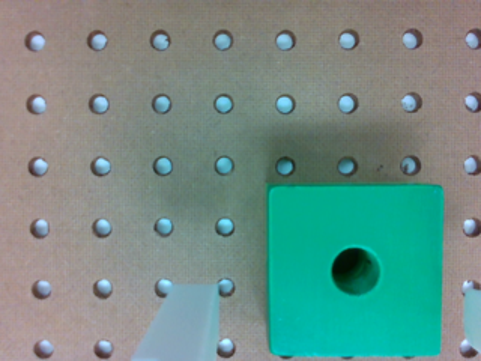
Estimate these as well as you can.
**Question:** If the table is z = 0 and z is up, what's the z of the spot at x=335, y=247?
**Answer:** 1.2 inches.

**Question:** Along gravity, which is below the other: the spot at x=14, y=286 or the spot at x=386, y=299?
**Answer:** The spot at x=14, y=286.

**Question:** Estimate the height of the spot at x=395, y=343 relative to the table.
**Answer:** 1.2 inches.

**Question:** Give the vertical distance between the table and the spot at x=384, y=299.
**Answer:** 1.2 inches.

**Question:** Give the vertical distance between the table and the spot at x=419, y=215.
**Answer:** 1.2 inches.

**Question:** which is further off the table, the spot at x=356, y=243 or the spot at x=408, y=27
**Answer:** The spot at x=356, y=243.

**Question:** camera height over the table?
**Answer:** 7.4 inches.

